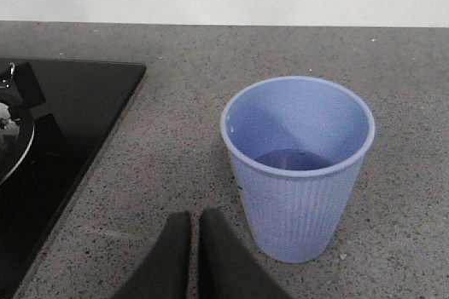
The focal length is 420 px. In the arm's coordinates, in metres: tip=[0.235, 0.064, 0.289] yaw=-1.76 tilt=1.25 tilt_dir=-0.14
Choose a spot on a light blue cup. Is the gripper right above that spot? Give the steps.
Light blue cup: at (299, 180)
Spot straight below the gripper: (201, 241)
Gap right in the picture ≈ 0.039 m
Gap up in the picture ≈ 0.069 m
Picture right, in the arm's axes = (cos(yaw), sin(yaw)) = (cos(-1.76), sin(-1.76)) = (-0.188, -0.982)
Picture up, in the arm's axes = (-sin(yaw), cos(yaw)) = (0.982, -0.188)
Move = gap right · picture right + gap up · picture up = 0.039 · (-0.188, -0.982) + 0.069 · (0.982, -0.188) = (0.060, -0.051) m
Goal = tip + move = (0.235, 0.064) + (0.060, -0.051) = (0.295, 0.013) m
Length of the move = √(0.060² + (-0.051)²) = 0.079 m
Lined up (within 0.02 m)? 0.079 ≥ 0.02, so no
